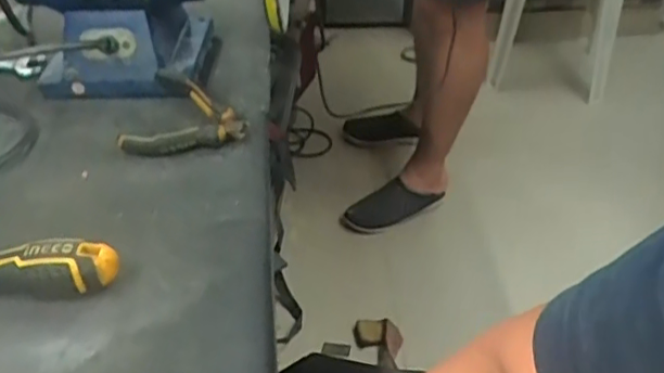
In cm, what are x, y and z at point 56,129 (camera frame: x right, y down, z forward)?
(-23.8, -4.9, 56.0)

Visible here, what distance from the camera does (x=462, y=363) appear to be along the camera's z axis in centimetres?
32.0

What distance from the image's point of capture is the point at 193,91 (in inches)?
22.12

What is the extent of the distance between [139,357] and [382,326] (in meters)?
0.94

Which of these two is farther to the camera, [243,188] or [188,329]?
[243,188]

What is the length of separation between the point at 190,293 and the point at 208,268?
0.072 ft

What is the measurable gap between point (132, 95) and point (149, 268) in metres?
0.21

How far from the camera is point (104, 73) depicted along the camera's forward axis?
58.0cm

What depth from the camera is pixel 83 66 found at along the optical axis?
581mm

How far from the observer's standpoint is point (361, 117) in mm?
1802

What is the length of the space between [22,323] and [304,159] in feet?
4.79

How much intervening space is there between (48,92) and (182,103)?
0.431 feet

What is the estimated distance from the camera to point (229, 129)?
537 mm

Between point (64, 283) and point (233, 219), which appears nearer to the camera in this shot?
point (64, 283)

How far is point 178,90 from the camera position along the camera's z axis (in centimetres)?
57.3

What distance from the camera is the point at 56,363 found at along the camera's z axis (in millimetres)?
373

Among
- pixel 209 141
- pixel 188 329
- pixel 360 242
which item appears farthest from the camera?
pixel 360 242

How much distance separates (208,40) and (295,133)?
120.0 centimetres

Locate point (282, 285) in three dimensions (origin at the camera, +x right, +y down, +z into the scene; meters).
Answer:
(-0.104, 0.209, 1.364)

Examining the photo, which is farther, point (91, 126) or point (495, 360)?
point (91, 126)

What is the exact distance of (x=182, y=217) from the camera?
469 millimetres

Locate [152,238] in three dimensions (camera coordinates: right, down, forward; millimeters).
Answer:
(-125, 36, 449)

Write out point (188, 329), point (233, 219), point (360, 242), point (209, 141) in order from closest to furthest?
1. point (188, 329)
2. point (233, 219)
3. point (209, 141)
4. point (360, 242)
